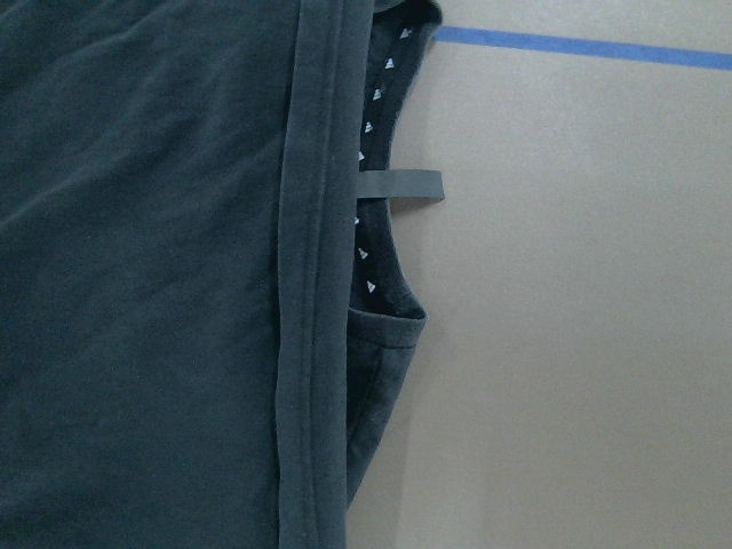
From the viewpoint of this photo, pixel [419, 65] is 30.4 centimeters away.
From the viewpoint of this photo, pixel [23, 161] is 30.1 centimeters away.
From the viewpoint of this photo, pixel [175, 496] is 27.4 centimeters away.
